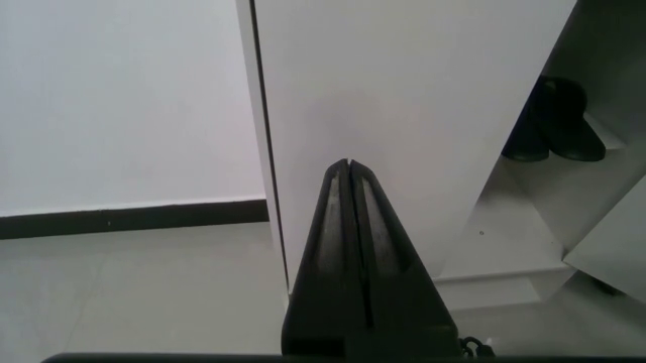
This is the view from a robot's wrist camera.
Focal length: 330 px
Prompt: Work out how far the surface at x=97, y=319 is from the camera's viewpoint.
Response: approximately 28.6 inches

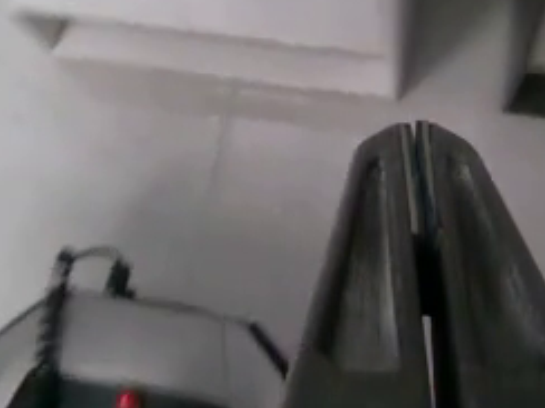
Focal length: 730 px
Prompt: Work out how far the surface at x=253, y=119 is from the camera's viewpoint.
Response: approximately 45.7 inches

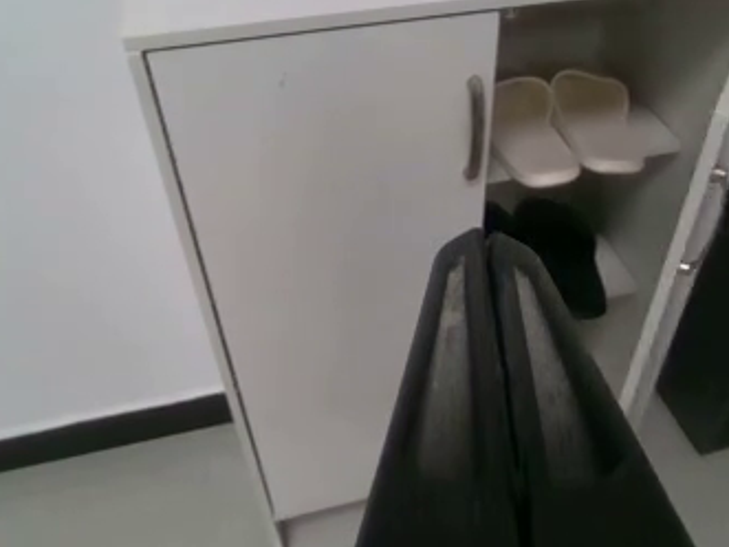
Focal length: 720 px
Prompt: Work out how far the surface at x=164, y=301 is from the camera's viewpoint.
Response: approximately 44.5 inches

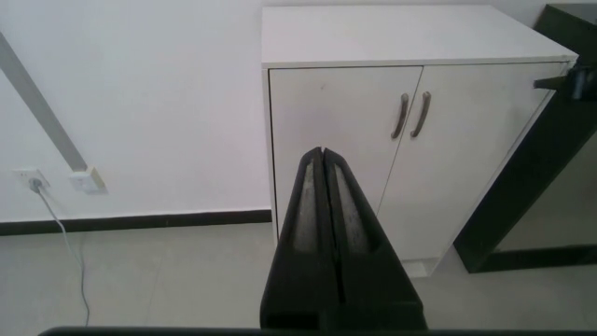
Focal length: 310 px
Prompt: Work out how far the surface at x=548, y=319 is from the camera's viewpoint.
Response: approximately 43.6 inches

